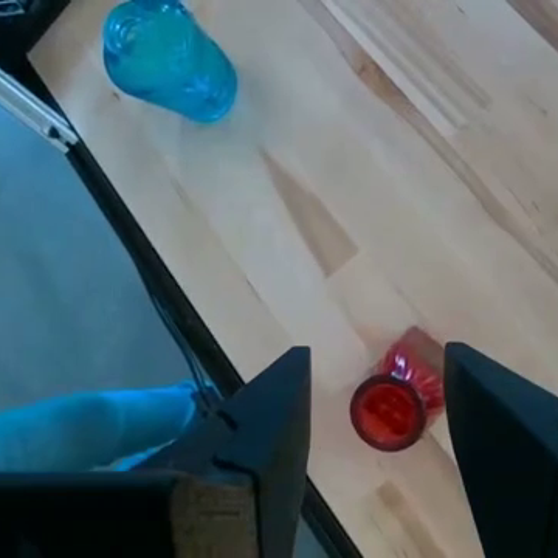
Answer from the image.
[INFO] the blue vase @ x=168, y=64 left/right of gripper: Left.
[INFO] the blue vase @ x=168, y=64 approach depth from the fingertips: 10 in.
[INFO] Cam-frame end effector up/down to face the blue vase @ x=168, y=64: Up.
